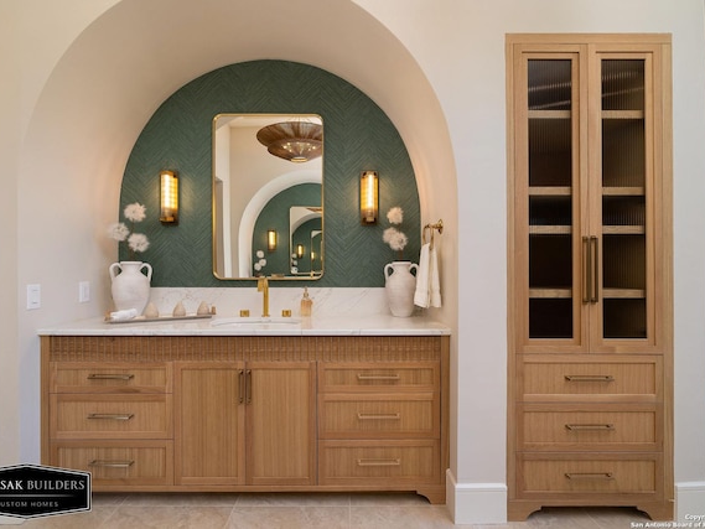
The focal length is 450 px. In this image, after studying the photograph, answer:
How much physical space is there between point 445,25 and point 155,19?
1.44 meters

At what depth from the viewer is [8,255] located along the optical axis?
6.86 feet

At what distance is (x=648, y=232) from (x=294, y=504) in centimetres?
217

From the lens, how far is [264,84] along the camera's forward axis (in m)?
2.95

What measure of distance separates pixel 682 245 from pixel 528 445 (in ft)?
3.90

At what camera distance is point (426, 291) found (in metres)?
2.50

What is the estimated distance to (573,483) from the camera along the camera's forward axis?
2.17m

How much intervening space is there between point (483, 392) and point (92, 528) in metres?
1.91

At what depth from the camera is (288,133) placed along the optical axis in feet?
9.70

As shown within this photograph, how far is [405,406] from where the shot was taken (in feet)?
7.45

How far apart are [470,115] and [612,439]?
1.67 metres

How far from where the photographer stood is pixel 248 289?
116 inches

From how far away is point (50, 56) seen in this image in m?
2.10

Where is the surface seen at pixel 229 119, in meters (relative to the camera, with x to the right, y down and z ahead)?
(-0.80, -0.95, 2.95)

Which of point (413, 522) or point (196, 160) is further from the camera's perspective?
point (196, 160)

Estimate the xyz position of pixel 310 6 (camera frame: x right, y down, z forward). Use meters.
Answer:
(-0.21, -1.29, 2.27)

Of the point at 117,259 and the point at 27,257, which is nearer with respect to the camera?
the point at 27,257

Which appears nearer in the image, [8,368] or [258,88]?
[8,368]

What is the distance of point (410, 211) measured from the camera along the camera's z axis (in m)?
2.98

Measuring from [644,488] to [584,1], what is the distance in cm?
232

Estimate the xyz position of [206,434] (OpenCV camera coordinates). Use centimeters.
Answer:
(-73, 84, 223)
